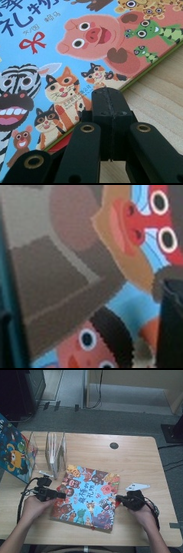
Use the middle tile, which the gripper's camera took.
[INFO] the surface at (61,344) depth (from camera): 0.09 m
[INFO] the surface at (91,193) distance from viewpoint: 0.10 m
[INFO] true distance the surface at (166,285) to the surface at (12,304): 0.04 m
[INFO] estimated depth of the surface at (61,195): 0.09 m
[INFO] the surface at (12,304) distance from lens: 0.08 m
